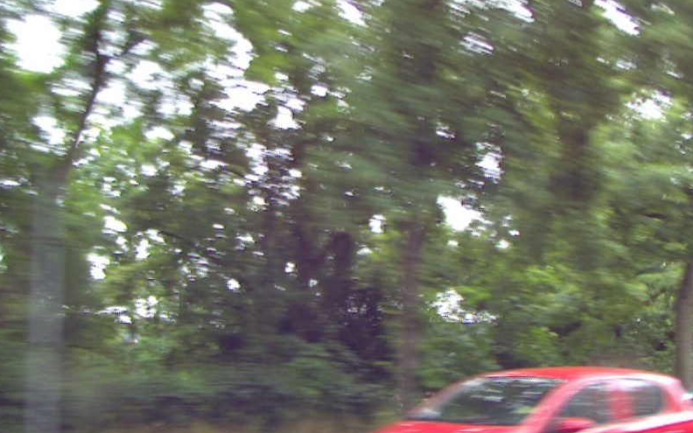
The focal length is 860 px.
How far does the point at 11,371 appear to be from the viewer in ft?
36.4

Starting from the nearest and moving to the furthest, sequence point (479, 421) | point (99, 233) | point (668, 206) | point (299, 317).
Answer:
point (479, 421) → point (668, 206) → point (99, 233) → point (299, 317)

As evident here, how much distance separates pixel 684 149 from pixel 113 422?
9.90 meters

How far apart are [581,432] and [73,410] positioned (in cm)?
691

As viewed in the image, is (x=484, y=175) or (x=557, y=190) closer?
(x=484, y=175)

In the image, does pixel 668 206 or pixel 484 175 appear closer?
pixel 484 175

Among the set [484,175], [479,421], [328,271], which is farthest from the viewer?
[328,271]

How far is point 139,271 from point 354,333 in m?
5.39

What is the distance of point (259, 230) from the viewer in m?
19.1

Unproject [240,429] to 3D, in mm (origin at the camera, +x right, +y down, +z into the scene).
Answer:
(-1663, 3188, 13221)

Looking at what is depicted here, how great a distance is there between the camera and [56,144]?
14.8 m

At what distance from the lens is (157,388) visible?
1236cm

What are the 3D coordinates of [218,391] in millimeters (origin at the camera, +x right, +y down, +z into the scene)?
(-2001, 2622, 13236)

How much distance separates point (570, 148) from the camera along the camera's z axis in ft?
42.3

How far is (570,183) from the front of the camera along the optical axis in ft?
41.3

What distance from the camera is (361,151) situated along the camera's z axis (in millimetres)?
9873

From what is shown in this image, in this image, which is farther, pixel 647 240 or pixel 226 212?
pixel 226 212

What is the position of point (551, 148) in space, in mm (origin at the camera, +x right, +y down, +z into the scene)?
(2728, -846, 12572)

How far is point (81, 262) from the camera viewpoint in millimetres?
15641

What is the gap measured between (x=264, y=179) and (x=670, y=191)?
294 inches

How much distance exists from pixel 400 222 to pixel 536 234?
2636 millimetres

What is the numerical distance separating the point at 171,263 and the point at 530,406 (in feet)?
40.4

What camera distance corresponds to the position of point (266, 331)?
1560 centimetres
